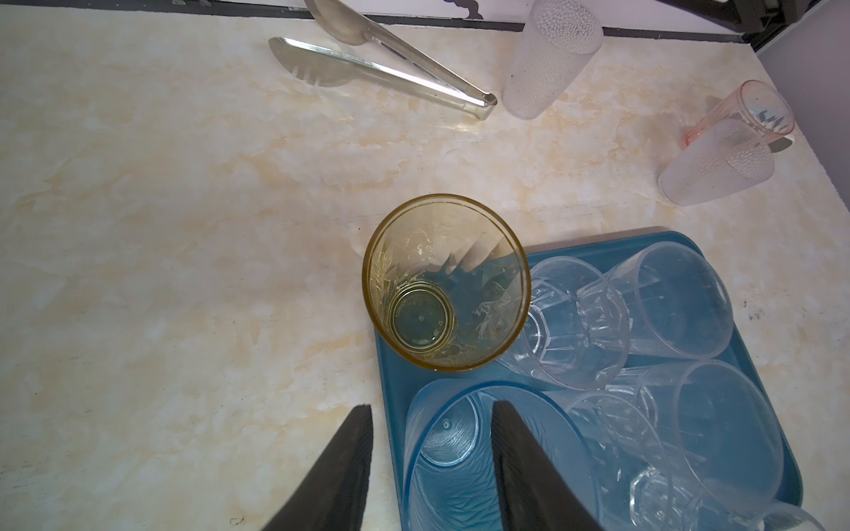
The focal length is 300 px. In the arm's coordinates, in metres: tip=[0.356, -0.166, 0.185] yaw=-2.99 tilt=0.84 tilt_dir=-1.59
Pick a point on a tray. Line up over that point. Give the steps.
Tray: at (391, 382)
Going straight down, the gripper lands at: (393, 392)
Offset right in the picture: about -0.002 m
Offset up in the picture: about 0.007 m
Picture right, in the arm's axes = (cos(yaw), sin(yaw)) = (cos(-2.99), sin(-2.99)) = (-0.989, -0.151)
Picture up, in the arm's axes = (-sin(yaw), cos(yaw)) = (0.151, -0.989)
Move = offset right * picture right + offset up * picture up = -0.002 * (-0.989, -0.151) + 0.007 * (0.151, -0.989) = (0.003, -0.007) m
Target = tip + move = (0.356, -0.166) + (0.003, -0.007) = (0.359, -0.173) m
Length of the move = sqrt(0.003^2 + (-0.007)^2) = 0.008 m
Lined up before the move (within 0.02 m)? 0.008 < 0.02, so yes
